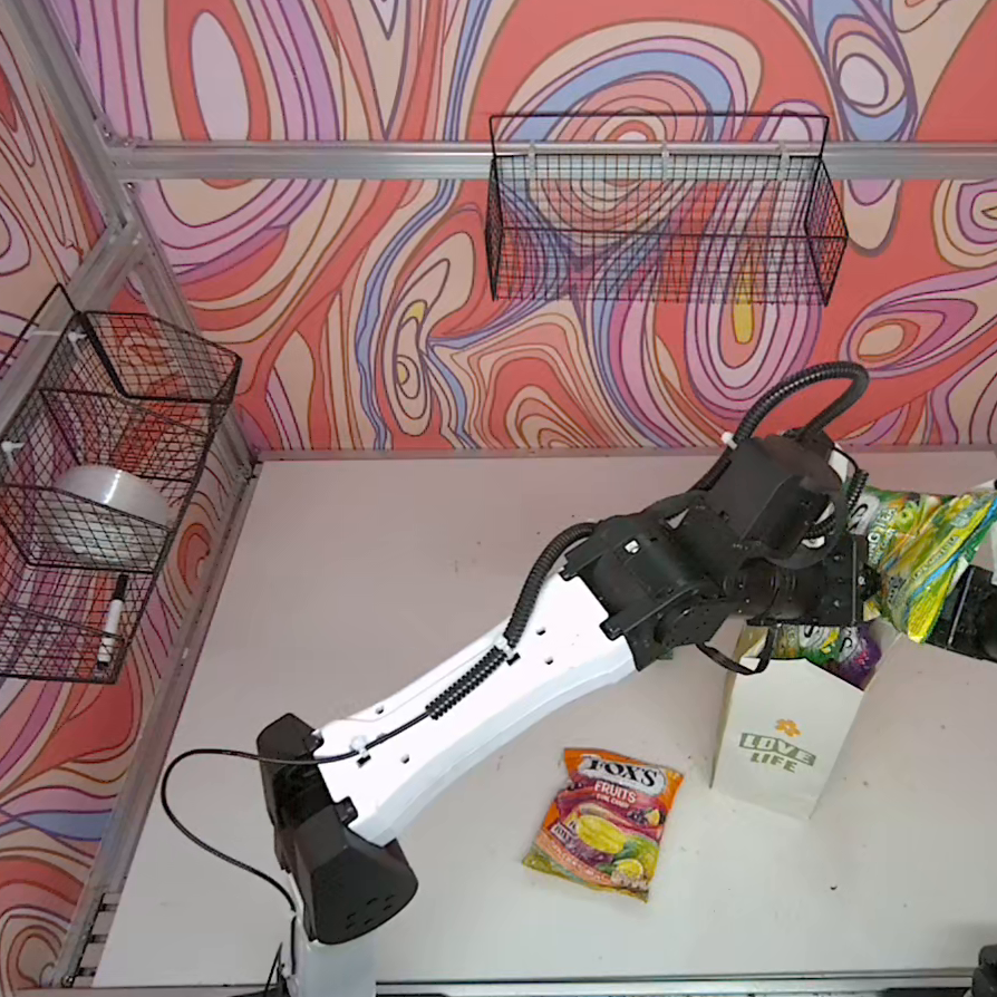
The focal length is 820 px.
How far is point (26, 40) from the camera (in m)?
0.798
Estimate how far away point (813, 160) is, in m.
0.909
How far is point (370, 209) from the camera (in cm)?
98.8
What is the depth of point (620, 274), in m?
1.069
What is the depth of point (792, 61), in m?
0.879
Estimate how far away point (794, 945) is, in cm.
82.4
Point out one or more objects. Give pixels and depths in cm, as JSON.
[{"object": "orange fruits candy bag", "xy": [605, 816], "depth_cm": 84.7}, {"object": "silver tape roll", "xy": [121, 487], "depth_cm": 75.1}]
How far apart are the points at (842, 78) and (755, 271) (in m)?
0.234
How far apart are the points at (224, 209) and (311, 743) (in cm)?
78.5
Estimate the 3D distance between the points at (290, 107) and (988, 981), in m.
1.089
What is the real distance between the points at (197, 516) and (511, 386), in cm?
48.2
